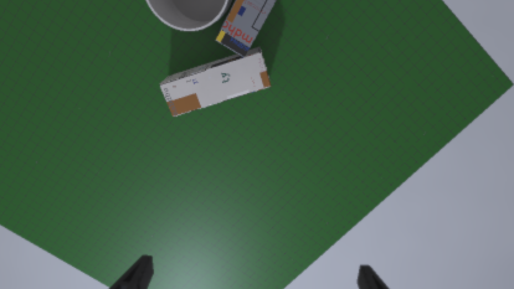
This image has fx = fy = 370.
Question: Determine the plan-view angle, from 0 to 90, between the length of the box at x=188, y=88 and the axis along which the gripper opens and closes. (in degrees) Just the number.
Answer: 19

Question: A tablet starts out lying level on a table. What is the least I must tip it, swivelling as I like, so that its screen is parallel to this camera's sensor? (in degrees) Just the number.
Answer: 20

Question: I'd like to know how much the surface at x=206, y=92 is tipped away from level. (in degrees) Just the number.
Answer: 0

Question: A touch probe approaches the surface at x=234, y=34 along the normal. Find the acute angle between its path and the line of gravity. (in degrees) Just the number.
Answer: 0

